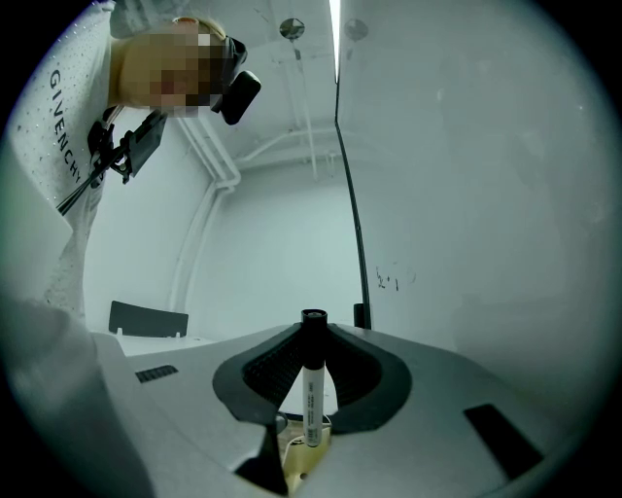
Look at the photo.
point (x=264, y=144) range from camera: 5.8 feet
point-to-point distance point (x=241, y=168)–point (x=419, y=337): 9.4 feet
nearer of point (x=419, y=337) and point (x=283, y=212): point (x=419, y=337)
